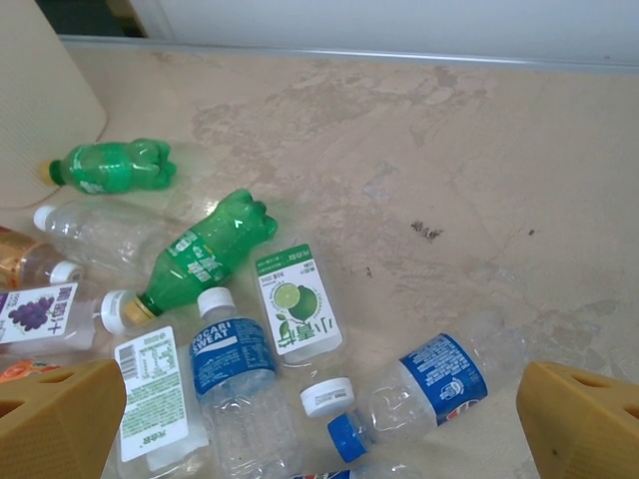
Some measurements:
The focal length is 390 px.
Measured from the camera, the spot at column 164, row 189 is 0.484 meters away.
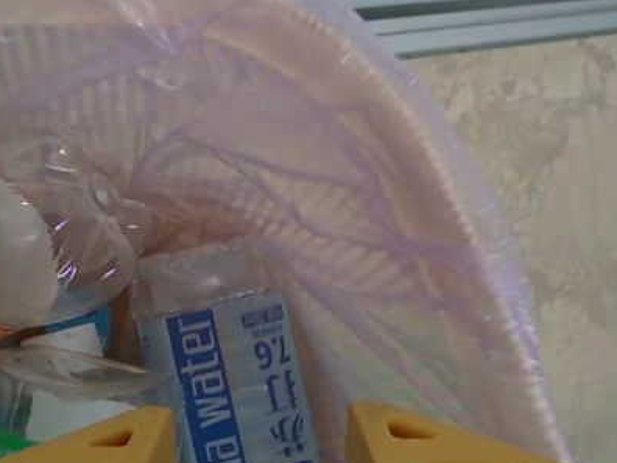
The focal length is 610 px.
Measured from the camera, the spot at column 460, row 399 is 0.158 meters away.
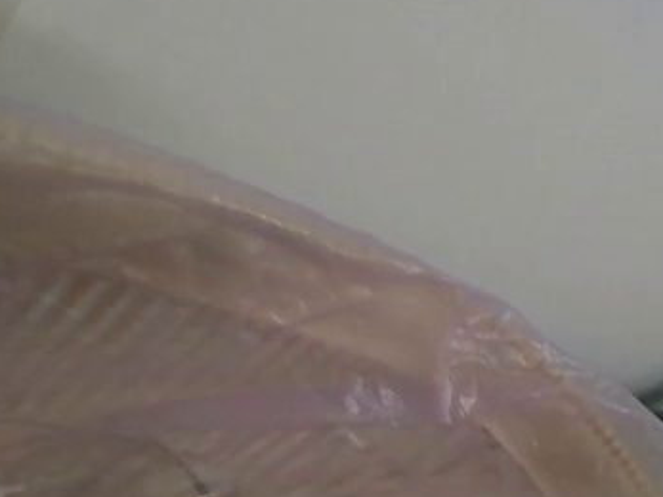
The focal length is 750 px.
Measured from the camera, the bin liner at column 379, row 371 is 0.147 meters away.
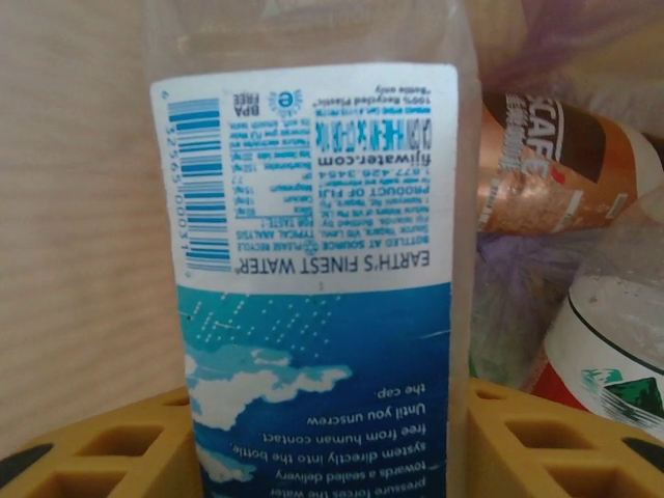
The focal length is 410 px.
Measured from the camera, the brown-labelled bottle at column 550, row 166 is 0.149 meters away.
